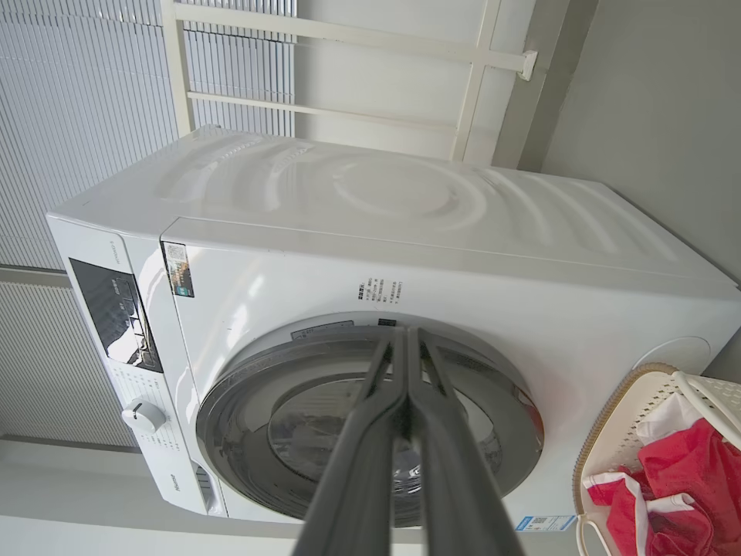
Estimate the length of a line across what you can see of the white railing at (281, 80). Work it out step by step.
Actual size ≈ 90.2 cm
Edge pixels: (170, 80), (481, 80)
Apparent size = 481 - 170 = 311 px
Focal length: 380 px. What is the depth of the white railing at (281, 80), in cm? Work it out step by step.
Depth = focal length · actual size / apparent size = 380 · 90.2 / 311 = 110.2 cm
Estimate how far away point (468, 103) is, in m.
1.21
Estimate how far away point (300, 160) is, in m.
0.70
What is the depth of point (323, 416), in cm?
57.7
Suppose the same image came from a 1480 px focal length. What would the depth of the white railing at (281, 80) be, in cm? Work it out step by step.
Depth = focal length · actual size / apparent size = 1480 · 90.2 / 311 = 429.2 cm
